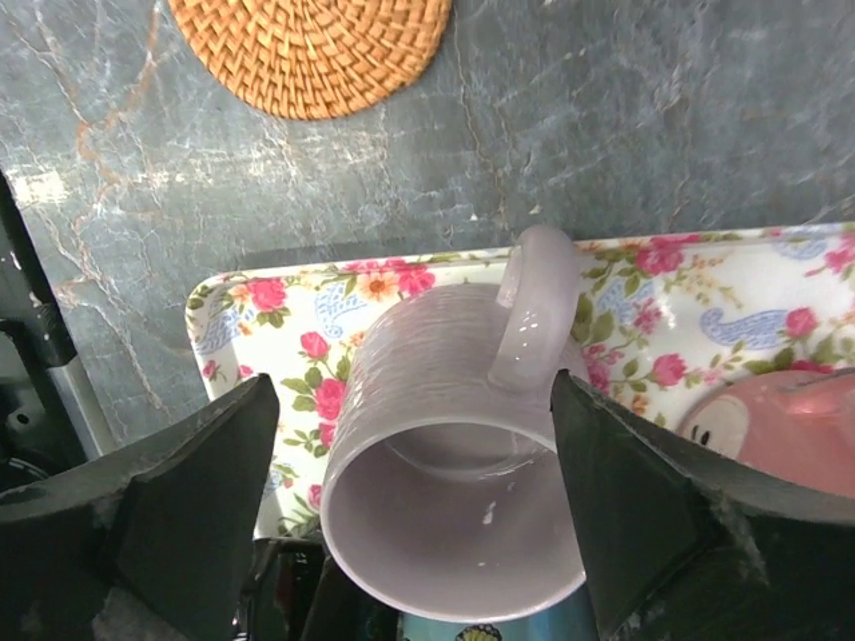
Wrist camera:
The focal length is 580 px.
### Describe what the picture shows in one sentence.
A black gripper is positioned around a pale purple mug lying on its side on a floral tray, with a pink object to the right and a round woven mat on the grey veined surface above.

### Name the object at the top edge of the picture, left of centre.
a round woven mat

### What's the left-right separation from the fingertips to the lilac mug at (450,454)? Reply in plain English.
Maybe 1.6 cm to the right.

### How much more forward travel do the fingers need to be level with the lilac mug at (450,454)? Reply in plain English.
Estimated 3.9 cm.

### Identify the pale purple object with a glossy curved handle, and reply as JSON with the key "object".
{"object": "mug"}

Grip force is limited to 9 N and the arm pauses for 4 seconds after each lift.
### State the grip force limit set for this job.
9 N

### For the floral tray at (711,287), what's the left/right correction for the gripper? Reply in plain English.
It comes to 11.8 cm to the right.

